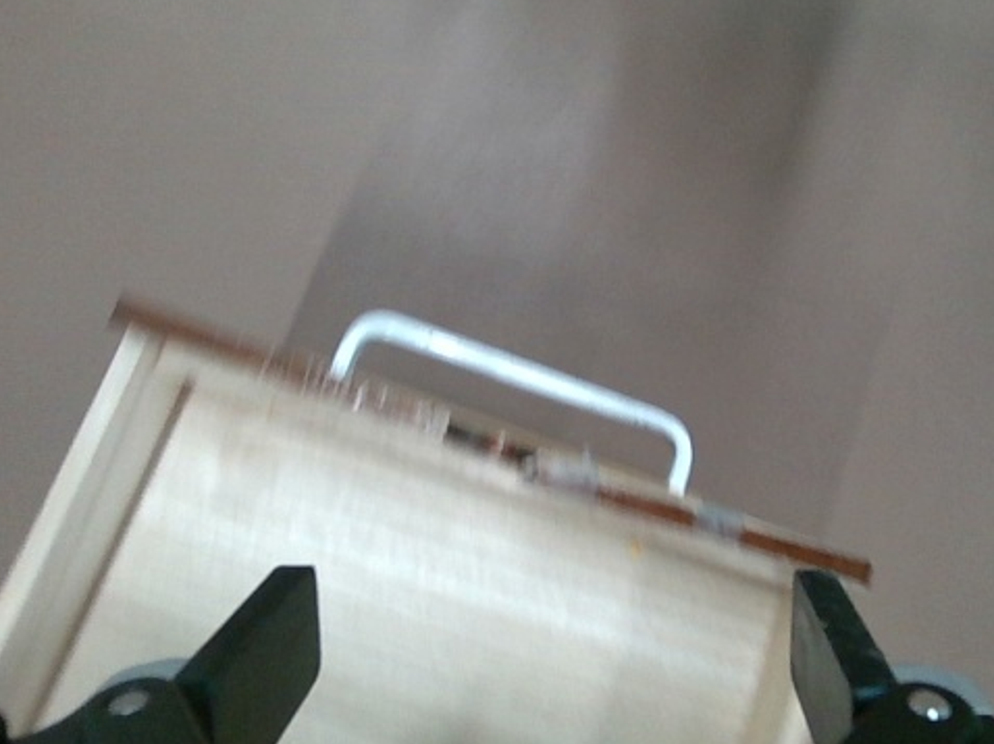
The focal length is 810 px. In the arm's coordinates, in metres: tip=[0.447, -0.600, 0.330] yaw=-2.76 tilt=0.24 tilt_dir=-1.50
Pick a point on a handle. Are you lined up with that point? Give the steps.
Handle: at (394, 329)
Where the gripper would land: (550, 505)
Offset right in the picture ≈ -0.096 m
Offset up in the picture ≈ 0.098 m
Picture right, in the arm's axes = (cos(yaw), sin(yaw)) = (cos(-2.76), sin(-2.76)) = (-0.928, -0.372)
Picture up, in the arm's axes = (-sin(yaw), cos(yaw)) = (0.372, -0.928)
Move = offset right × picture right + offset up × picture up = -0.096 × (-0.928, -0.372) + 0.098 × (0.372, -0.928) = (0.126, -0.055) m
Target = tip + move = (0.447, -0.600) + (0.126, -0.055) = (0.573, -0.655) m
Distance to move = √(0.126² + (-0.055)²) = 0.137 m
Lined up (within 0.02 m)? 0.137 ≥ 0.02, so no
